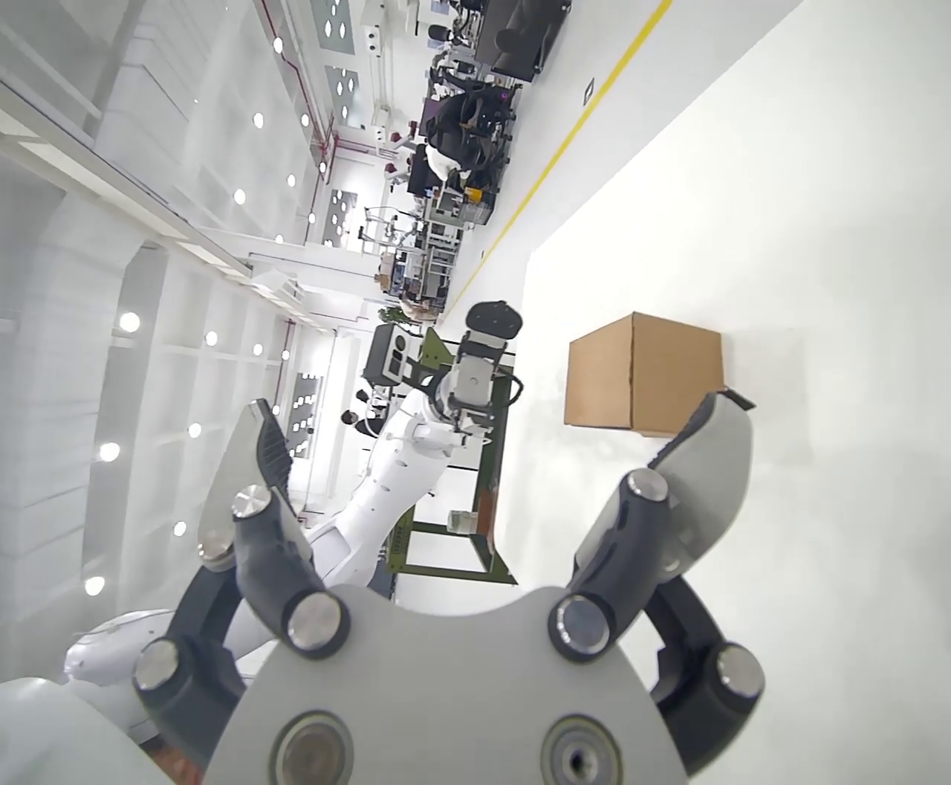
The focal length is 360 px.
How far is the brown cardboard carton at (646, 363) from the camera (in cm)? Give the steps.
Real span ≈ 8.2 cm
Opposite edges: (637, 431), (653, 317)
Span in pixels = √((653 − 637)² + (431 − 317)²) = 115 px
Distance from the camera = focal length × real span / span in pixels = 360 × 8.2 / 115 = 25.7 cm
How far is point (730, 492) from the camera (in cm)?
7.5
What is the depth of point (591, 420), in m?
0.272
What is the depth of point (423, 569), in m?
1.016
